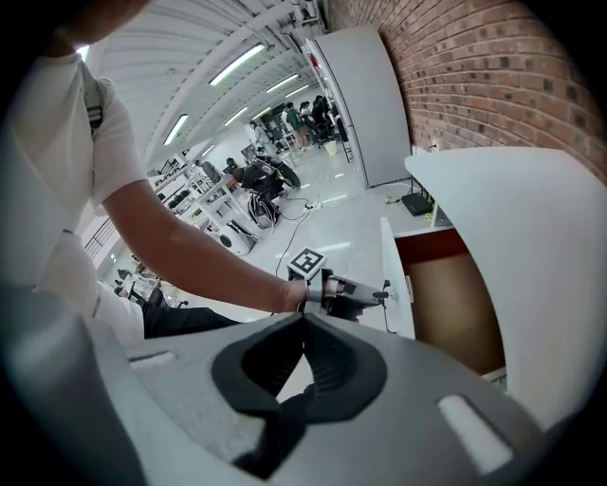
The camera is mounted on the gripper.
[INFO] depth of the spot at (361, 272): 0.90 meters
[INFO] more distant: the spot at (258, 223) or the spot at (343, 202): the spot at (258, 223)
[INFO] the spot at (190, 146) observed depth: 3.86 meters
